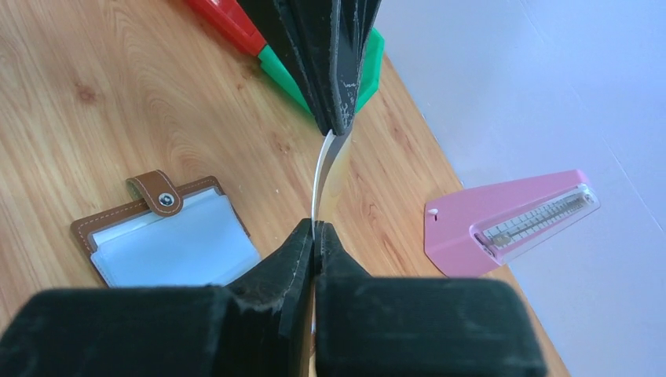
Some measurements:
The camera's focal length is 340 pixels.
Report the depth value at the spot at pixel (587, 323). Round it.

0.61 metres.

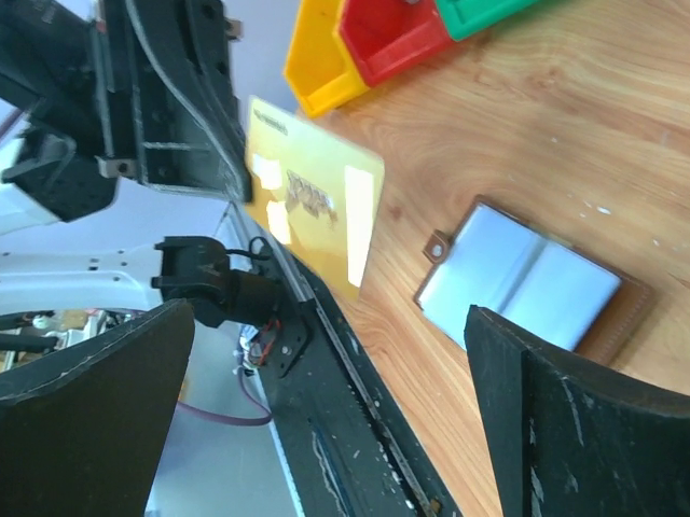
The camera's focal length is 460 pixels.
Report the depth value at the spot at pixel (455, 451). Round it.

0.33 metres.

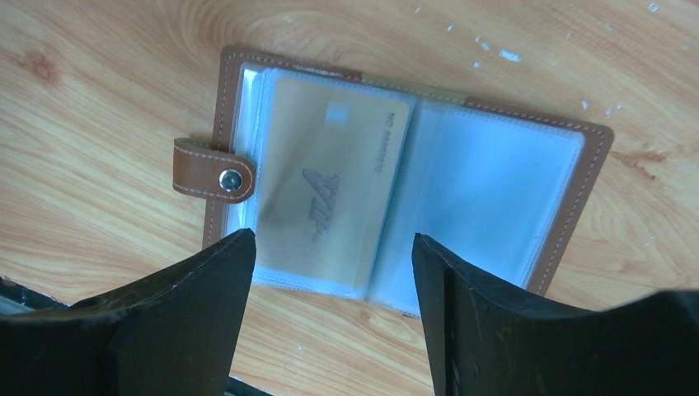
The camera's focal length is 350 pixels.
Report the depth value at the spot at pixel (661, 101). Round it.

0.14 metres.

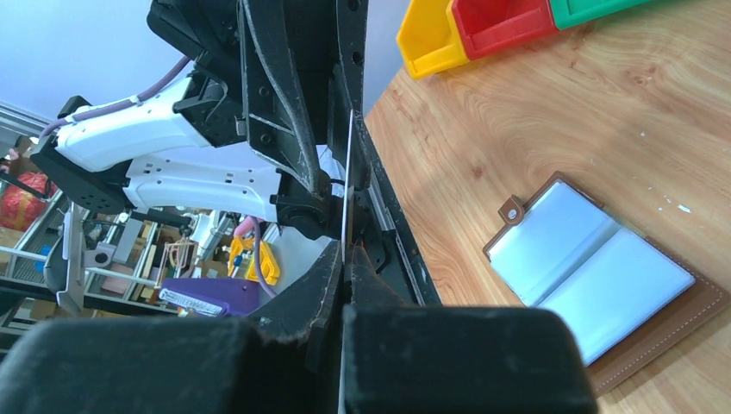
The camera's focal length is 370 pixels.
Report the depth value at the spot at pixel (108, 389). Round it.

0.03 metres.

